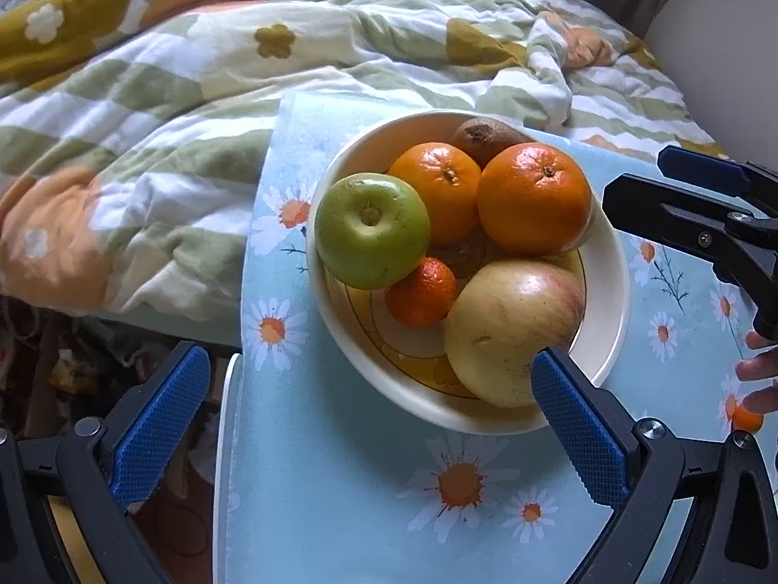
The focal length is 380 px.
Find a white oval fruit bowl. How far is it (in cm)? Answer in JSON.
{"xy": [404, 362], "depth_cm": 19.0}
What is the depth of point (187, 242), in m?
0.383
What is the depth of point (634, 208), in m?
0.101
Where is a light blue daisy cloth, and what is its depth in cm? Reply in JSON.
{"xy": [376, 536], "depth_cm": 15.0}
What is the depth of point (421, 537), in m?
0.152
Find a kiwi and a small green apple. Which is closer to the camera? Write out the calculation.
Kiwi: pixel (483, 137), depth ~ 20.3 cm
Small green apple: pixel (373, 222), depth ~ 15.8 cm
Compare the depths: 15.8 < 20.3
Closer: small green apple
